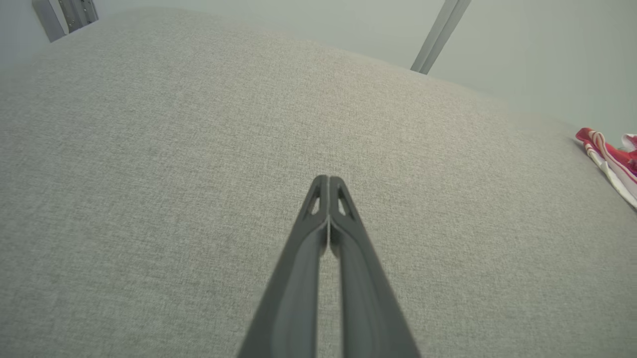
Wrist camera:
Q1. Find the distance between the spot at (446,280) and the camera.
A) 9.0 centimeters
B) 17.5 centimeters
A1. B) 17.5 centimeters

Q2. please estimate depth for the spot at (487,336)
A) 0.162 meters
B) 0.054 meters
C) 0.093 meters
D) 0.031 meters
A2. A) 0.162 meters

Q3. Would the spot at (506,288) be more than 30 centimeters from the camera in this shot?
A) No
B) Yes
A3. A) No

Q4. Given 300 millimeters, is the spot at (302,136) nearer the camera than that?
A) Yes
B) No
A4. A) Yes

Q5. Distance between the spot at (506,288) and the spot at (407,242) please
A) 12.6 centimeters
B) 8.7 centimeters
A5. B) 8.7 centimeters

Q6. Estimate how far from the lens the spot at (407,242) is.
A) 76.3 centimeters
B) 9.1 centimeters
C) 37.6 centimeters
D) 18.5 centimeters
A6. D) 18.5 centimeters

